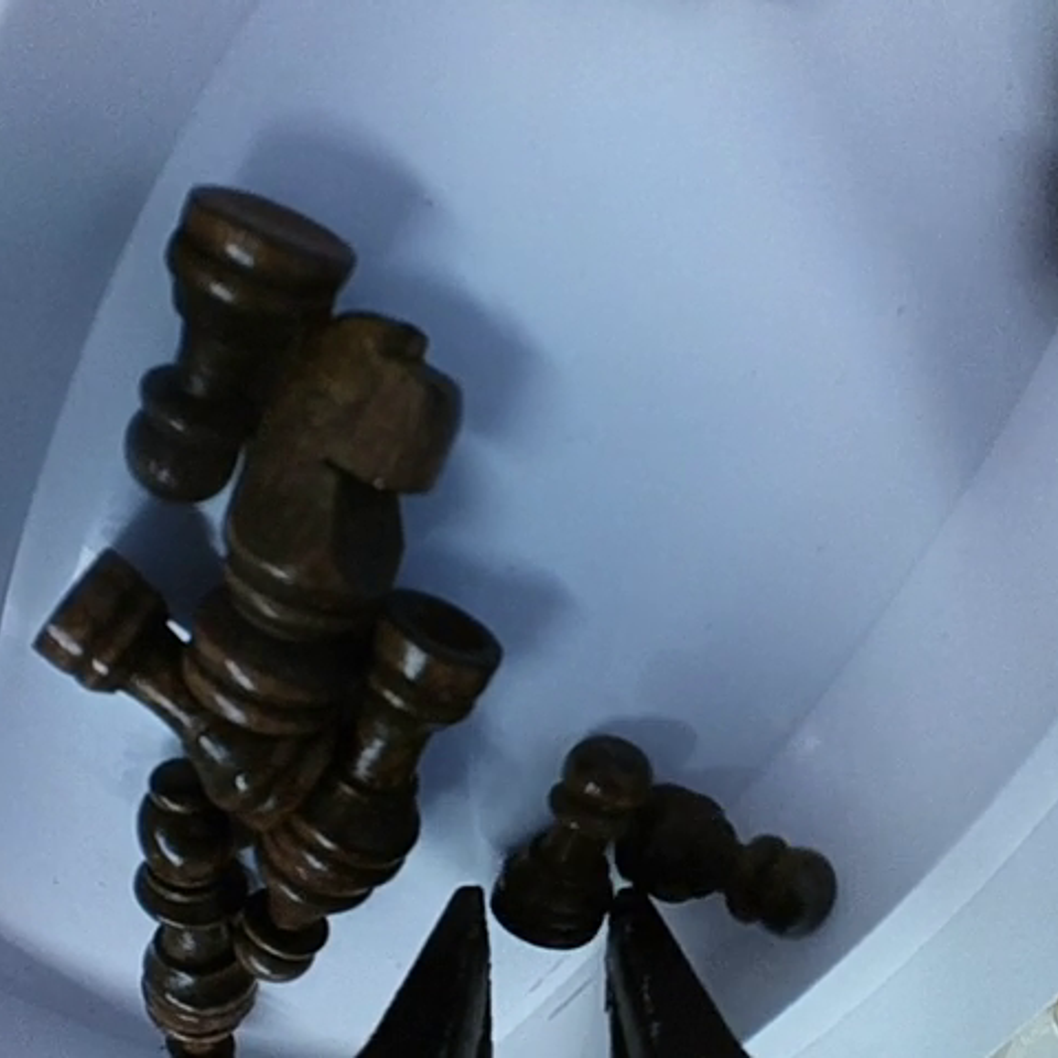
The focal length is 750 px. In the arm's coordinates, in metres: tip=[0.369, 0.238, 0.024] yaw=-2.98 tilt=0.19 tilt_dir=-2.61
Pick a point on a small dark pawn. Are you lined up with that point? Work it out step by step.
Small dark pawn: at (258, 270)
Where the gripper would land: (549, 923)
Offset right in the image ≈ -0.023 m
Offset up in the image ≈ 0.084 m
Image right, in the arm's axes = (cos(yaw), sin(yaw)) = (cos(-2.98), sin(-2.98)) = (-0.987, -0.161)
Image up, in the arm's axes = (-sin(yaw), cos(yaw)) = (0.161, -0.987)
Move = offset right × image right + offset up × image up = -0.023 × (-0.987, -0.161) + 0.084 × (0.161, -0.987) = (0.036, -0.079) m
Goal = tip + move = (0.369, 0.238) + (0.036, -0.079) = (0.405, 0.159) m
Distance to move = √(0.036² + (-0.079)²) = 0.087 m
Lined up (within 0.02 m)? 0.087 ≥ 0.02, so no
